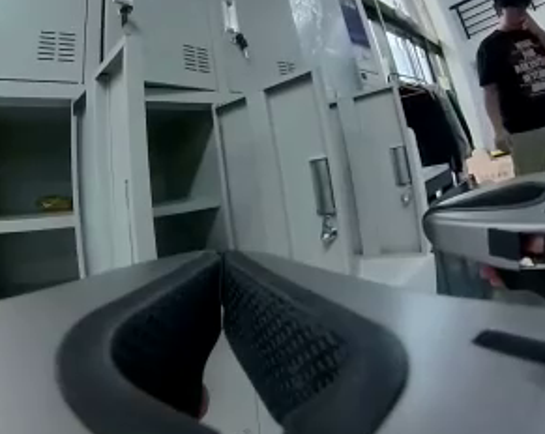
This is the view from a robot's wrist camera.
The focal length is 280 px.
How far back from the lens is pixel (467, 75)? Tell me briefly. Depth: 453.9 centimeters.
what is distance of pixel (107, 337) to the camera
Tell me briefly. Close to 6.1 centimeters.
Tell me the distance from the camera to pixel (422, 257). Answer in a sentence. I'd estimate 70.0 centimeters.
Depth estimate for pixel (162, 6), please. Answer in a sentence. Pixel (162, 6) sits about 45.4 centimeters away.
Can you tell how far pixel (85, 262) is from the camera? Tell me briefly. 43.2 centimeters, roughly.
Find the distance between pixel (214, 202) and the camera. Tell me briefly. 62.3 centimeters, roughly.
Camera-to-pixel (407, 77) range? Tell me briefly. Depth: 319.2 centimeters.
